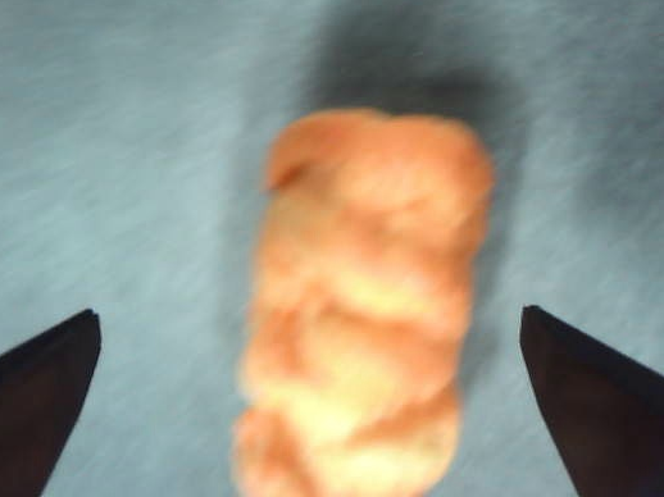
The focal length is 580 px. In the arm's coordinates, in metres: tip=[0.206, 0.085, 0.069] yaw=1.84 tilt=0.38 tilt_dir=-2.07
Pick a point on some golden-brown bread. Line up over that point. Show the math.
Golden-brown bread: at (364, 292)
Where the gripper would land: (318, 321)
Error right in the image ≈ 0.010 m
Error up in the image ≈ 0.008 m
Image right, in the arm's axes = (cos(yaw), sin(yaw)) = (cos(1.84), sin(1.84)) = (-0.266, 0.964)
Image up, in the arm's axes = (-sin(yaw), cos(yaw)) = (-0.964, -0.266)
Move = error right · image right + error up · image up = 0.010 · (-0.266, 0.964) + 0.008 · (-0.964, -0.266) = (-0.010, 0.008) m
Target = tip + move = (0.206, 0.085) + (-0.010, 0.008) = (0.196, 0.093) m
Distance to move = √((-0.010)² + 0.008²) = 0.013 m
Already lined up (within 0.02 m)? 0.013 < 0.02, so yes
